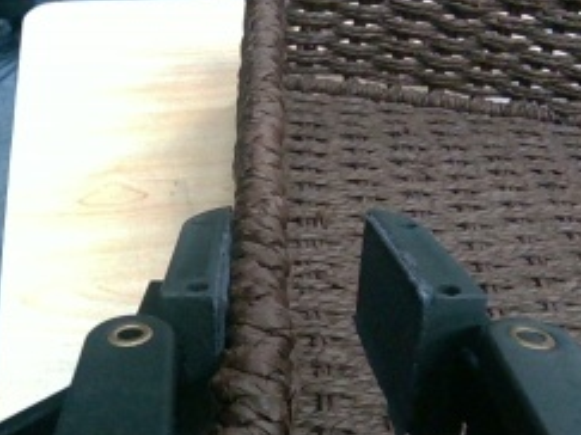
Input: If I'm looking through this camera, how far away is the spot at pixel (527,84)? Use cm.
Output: 28.6 centimetres
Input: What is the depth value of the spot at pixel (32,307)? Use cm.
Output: 19.0 centimetres
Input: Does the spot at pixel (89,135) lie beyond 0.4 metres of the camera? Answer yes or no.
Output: no
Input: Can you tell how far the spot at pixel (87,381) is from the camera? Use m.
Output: 0.061 metres
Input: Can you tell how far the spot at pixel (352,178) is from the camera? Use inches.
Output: 9.7 inches
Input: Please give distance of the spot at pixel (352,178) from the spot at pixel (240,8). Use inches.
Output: 7.3 inches
